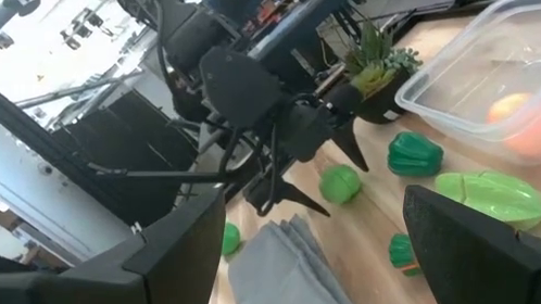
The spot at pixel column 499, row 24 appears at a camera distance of 38.0 cm.
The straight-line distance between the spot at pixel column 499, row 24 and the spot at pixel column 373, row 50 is 15.9 cm.
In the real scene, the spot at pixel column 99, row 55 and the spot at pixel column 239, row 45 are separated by 432.7 cm, point to point.
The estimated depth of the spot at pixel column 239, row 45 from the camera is 36.8 cm.
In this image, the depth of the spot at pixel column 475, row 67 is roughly 43.7 cm.
